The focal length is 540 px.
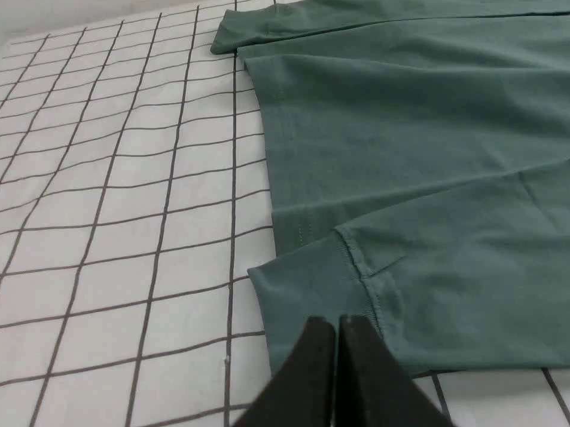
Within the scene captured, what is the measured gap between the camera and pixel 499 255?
0.290 metres

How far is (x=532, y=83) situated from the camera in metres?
0.399

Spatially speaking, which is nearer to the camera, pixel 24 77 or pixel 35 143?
pixel 35 143

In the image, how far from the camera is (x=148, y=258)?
0.344m

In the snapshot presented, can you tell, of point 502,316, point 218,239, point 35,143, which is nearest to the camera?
point 502,316

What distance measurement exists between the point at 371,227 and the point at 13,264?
23.0 centimetres

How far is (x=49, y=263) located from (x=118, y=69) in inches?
11.53

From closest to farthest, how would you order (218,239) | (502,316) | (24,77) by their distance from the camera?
1. (502,316)
2. (218,239)
3. (24,77)

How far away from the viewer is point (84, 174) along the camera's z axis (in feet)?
1.397

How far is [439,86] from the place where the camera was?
42.5 centimetres

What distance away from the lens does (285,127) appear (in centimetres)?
43.7

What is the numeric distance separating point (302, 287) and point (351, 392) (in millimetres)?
212

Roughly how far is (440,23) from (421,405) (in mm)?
486

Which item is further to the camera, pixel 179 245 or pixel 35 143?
pixel 35 143

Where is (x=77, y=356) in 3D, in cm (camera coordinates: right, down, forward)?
(-10.8, 7.5, 29.2)

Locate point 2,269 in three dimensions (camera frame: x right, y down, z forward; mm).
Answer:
(-178, 36, 358)

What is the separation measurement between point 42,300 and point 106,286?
0.123ft

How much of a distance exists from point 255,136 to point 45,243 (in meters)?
0.170

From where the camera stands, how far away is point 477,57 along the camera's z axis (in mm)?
443

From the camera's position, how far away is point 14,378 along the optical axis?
0.946 feet

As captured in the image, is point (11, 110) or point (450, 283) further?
point (11, 110)

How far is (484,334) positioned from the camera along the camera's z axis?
255 millimetres

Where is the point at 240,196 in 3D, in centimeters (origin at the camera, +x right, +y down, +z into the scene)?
(-3.1, -1.2, 37.6)
